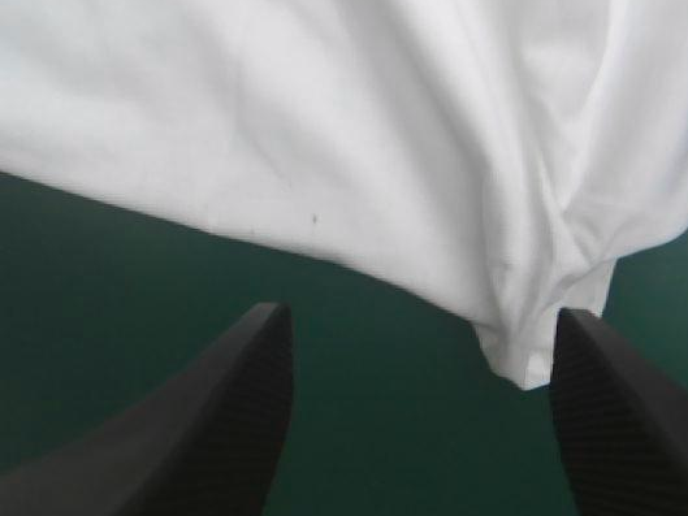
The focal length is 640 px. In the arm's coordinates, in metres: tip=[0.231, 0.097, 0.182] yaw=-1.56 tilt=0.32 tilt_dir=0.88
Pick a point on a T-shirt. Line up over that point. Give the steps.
T-shirt: at (390, 70)
Going straight down, the gripper lands at: (482, 248)
Offset right in the image ~ -0.034 m
Offset up in the image ~ 0.055 m
Image right, in the arm's axes = (cos(yaw), sin(yaw)) = (cos(-1.56), sin(-1.56)) = (0.011, -1.000)
Image up, in the arm's axes = (-sin(yaw), cos(yaw)) = (1.000, 0.011)
Move = offset right * image right + offset up * image up = -0.034 * (0.011, -1.000) + 0.055 * (1.000, 0.011) = (0.055, 0.035) m
New position = tip + move = (0.231, 0.097) + (0.055, 0.035) = (0.286, 0.132) m
Length of the move = sqrt(0.055**2 + 0.035**2) = 0.065 m
Lined up before moving (within 0.02 m)? 0.065 >= 0.02, so no
